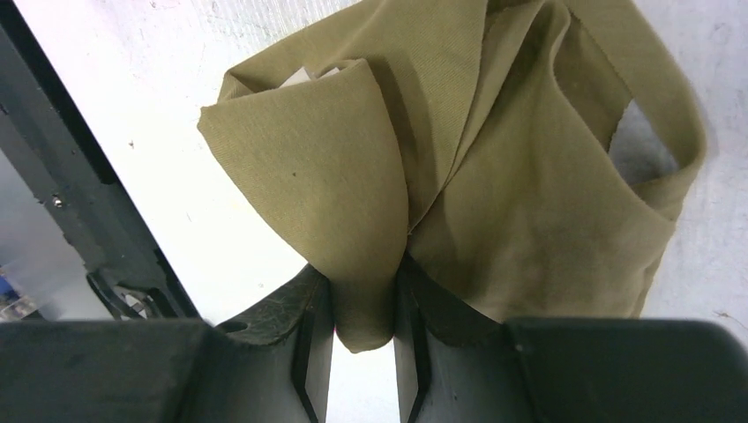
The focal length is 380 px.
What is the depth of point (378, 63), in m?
0.099
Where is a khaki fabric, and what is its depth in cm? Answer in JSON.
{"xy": [430, 153], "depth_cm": 10.8}
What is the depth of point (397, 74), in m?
0.099
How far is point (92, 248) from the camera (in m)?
0.328
